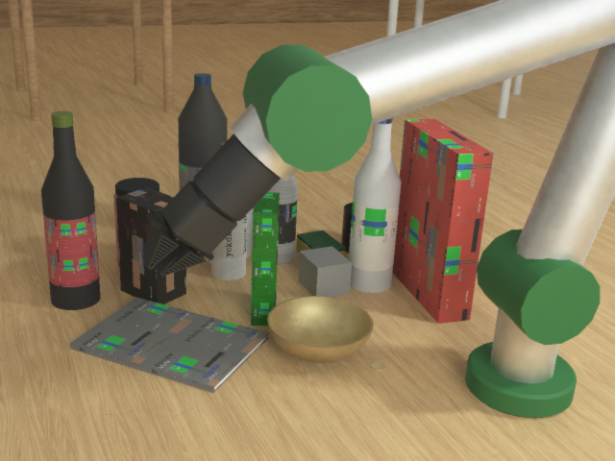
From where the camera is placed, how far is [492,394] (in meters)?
1.021

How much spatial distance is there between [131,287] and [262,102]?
0.581m

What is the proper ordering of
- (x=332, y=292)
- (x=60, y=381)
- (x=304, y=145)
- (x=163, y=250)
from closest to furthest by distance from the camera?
1. (x=304, y=145)
2. (x=163, y=250)
3. (x=60, y=381)
4. (x=332, y=292)

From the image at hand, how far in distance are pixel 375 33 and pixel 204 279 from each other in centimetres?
295.1

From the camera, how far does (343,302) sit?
1.189 meters

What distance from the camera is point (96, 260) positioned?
1227 millimetres

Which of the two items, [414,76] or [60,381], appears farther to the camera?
[60,381]

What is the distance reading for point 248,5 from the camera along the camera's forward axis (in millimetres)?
4097

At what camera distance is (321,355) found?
1.070 m

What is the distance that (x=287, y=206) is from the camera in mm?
1371

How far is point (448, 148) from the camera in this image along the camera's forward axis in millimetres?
1160

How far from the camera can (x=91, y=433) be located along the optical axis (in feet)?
3.104

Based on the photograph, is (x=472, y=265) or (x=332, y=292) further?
(x=332, y=292)

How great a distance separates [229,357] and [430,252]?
0.364 metres

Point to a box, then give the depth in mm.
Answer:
(440, 217), 1200 mm

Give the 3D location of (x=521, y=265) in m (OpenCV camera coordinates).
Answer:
(0.264, 0.043, 0.978)

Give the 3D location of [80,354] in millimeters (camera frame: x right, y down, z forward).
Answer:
(-318, 174, 1106)

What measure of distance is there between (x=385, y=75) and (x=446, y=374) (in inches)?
18.88
